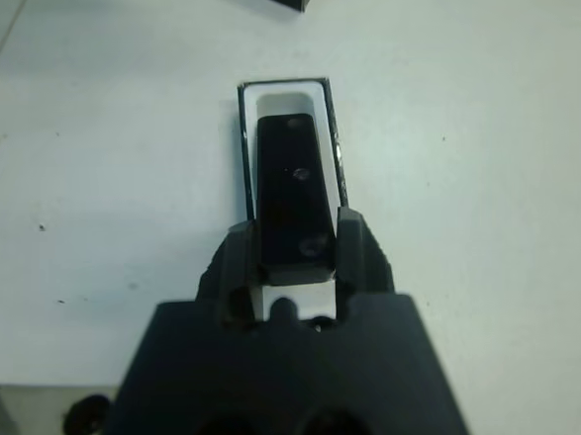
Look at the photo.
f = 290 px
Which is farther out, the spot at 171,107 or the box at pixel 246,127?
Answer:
Of the spot at 171,107 and the box at pixel 246,127, the one farther from the camera is the spot at 171,107.
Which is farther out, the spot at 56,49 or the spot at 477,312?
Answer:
Of the spot at 56,49 and the spot at 477,312, the one farther from the camera is the spot at 56,49.
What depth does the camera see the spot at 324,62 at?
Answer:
Along the camera's viewing axis, the spot at 324,62 is 7.3 inches out.
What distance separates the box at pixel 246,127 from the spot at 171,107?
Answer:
The vector from the box at pixel 246,127 to the spot at 171,107 has a length of 2.2 inches.
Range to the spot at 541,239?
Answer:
The spot at 541,239 lies at roughly 6.5 inches from the camera.
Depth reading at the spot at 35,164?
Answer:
The distance from the camera to the spot at 35,164 is 6.3 inches.
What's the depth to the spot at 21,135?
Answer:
The z-distance from the camera to the spot at 21,135 is 6.5 inches.
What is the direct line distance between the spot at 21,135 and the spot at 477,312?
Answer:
Going straight from the spot at 21,135 to the spot at 477,312 covers 10.5 inches.
